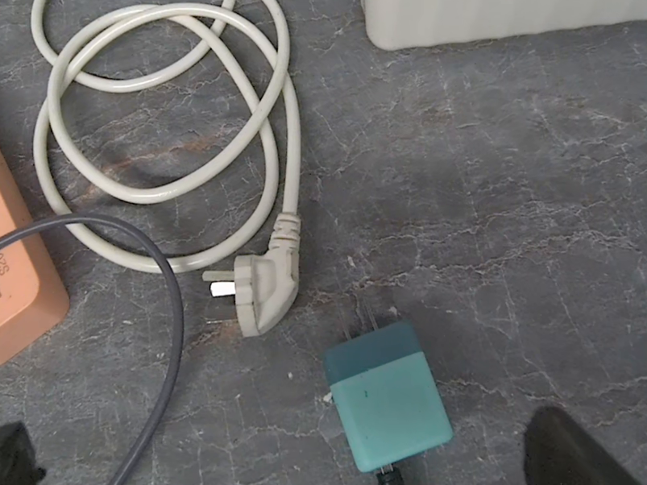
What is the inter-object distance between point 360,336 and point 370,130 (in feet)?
0.353

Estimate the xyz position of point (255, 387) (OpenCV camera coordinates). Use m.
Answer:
(-0.034, 0.062, 0.265)

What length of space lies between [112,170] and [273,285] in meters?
0.127

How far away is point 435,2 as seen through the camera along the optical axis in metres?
0.278

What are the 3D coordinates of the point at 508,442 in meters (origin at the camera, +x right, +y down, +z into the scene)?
(0.077, 0.077, 0.255)

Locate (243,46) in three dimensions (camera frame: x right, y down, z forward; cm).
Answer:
(-5.2, -11.7, 32.9)

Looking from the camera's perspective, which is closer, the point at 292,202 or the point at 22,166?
the point at 292,202

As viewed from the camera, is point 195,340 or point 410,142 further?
point 410,142

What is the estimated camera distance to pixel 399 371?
0.239 metres

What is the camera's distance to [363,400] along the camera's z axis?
23.7cm

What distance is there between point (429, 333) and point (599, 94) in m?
0.160

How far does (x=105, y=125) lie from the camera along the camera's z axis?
315 mm

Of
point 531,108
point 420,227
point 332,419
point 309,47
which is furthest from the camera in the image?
point 309,47

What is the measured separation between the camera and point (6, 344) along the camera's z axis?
0.261m

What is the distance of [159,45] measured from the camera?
13.08 inches

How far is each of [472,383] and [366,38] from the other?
0.631 feet

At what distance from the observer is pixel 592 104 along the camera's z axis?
0.306 meters

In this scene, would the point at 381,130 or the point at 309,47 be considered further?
the point at 309,47

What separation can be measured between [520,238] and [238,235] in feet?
0.467

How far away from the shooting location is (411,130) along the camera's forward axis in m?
0.306

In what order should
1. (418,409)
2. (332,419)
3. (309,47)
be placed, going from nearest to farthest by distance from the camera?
(418,409), (332,419), (309,47)

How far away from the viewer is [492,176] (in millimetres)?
295

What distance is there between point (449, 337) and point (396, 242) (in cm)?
4.9
